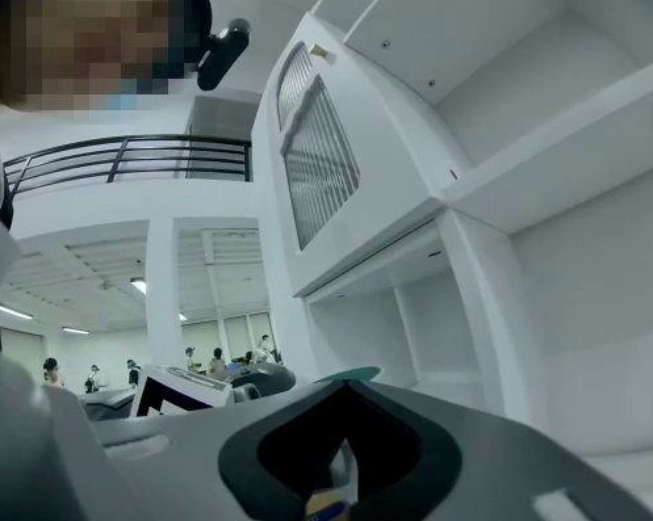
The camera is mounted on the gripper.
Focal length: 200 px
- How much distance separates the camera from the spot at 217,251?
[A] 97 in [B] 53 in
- A
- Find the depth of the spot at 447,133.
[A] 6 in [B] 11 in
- B
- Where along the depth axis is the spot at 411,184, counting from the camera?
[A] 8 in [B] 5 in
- B
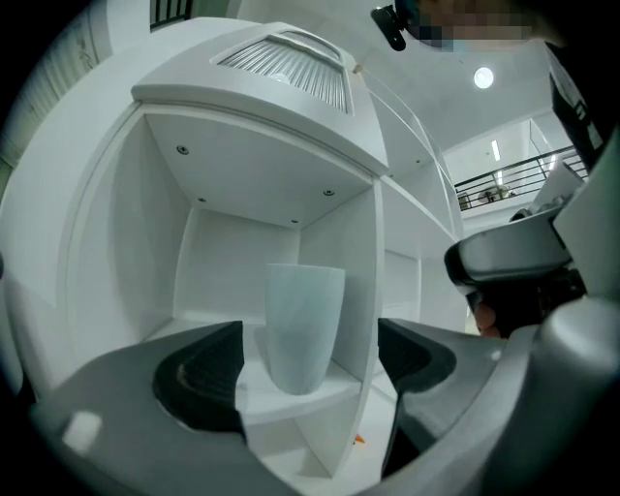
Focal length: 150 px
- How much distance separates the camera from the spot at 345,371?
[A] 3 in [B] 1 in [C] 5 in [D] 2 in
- C
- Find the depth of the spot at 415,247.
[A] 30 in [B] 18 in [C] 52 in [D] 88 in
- B
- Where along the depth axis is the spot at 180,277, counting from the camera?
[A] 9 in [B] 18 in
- A
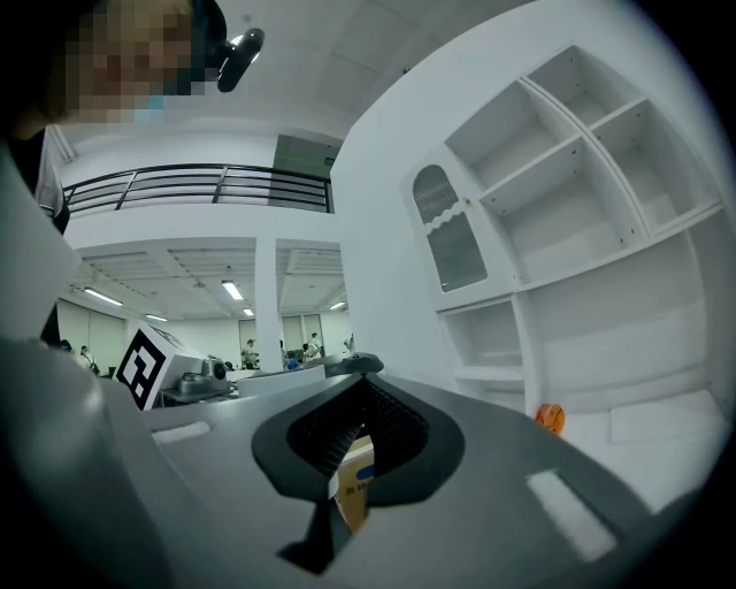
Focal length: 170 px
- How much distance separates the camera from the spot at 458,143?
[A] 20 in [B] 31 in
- A
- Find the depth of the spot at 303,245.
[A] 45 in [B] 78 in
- B
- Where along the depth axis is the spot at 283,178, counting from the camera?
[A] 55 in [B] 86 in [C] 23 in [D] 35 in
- B
